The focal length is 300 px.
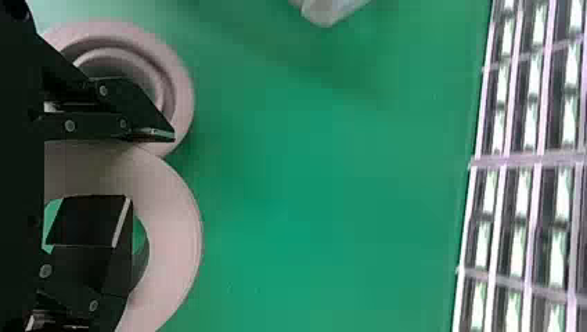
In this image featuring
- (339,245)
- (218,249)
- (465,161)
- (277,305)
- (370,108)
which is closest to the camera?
(218,249)

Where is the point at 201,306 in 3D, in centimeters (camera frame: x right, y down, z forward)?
(-8.3, 12.2, 26.4)

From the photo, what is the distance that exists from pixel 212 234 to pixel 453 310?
38.2cm

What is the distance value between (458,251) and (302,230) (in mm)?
285

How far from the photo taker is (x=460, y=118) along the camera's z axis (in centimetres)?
46.9

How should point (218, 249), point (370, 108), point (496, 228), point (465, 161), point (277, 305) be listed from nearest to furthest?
1. point (218, 249)
2. point (277, 305)
3. point (370, 108)
4. point (496, 228)
5. point (465, 161)

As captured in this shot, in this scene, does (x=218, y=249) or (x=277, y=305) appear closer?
(x=218, y=249)

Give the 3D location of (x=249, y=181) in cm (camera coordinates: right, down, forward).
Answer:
(-4.3, 1.3, 29.0)

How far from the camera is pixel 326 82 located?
0.34m

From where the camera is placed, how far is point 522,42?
45.8 centimetres

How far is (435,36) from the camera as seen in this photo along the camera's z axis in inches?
17.55

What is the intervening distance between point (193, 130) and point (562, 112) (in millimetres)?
460

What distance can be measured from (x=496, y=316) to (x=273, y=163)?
359 mm

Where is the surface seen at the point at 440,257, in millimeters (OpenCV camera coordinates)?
(213, 131, 434)

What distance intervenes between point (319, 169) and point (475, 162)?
0.961 feet

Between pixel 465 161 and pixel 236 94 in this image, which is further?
pixel 465 161

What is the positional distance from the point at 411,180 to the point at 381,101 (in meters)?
0.12

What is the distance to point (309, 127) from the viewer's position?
1.070 ft

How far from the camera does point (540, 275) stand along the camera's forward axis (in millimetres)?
358

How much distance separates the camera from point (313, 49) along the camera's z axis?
0.33m

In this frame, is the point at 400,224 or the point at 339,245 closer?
the point at 339,245

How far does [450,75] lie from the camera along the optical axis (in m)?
0.46

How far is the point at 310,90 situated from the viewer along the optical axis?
1.080 ft
